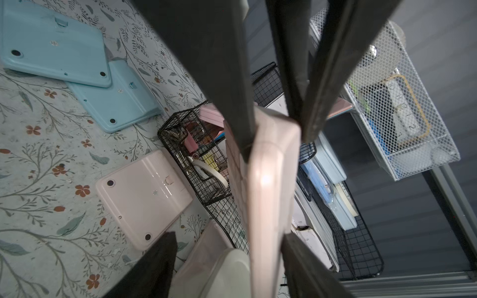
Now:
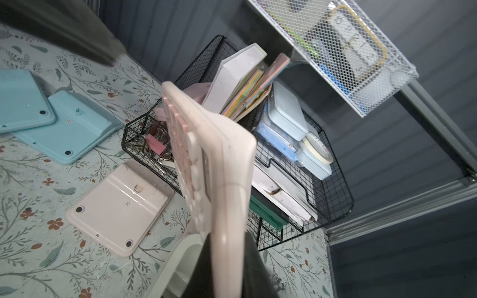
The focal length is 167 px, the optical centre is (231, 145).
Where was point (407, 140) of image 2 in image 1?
[423, 216]
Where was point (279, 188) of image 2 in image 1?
[308, 226]
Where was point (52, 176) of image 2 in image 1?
[91, 139]
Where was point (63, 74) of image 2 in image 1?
[122, 46]
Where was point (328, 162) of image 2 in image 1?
[355, 213]
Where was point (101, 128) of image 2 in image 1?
[147, 108]
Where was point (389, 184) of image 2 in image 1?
[395, 254]
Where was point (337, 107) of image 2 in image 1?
[364, 163]
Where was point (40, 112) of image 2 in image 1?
[101, 73]
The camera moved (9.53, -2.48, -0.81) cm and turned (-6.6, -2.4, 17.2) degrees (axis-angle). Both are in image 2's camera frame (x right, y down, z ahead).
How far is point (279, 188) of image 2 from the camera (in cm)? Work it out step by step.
Same point in image 1: (308, 226)
Lens distortion: small, but non-square pixels can throw off triangulation
Estimated depth ≈ 32.4 cm
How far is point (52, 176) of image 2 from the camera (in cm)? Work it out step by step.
Same point in image 1: (91, 139)
Lens distortion: small
Without the rotation = (91, 139) rotated by (6.6, 2.4, -17.2) degrees = (104, 160)
Parallax in x = 104 − 52 = 52 px
Pixels from centre = 104 − 231 = -127 px
Depth = (focal length × move right − pixels from centre × move ahead) / parallax = (167 × 9.53 − (-127) × (-0.81)) / 52 = (1591.51 − 102.87) / 52 = 1488.64 / 52 = 28.6 cm
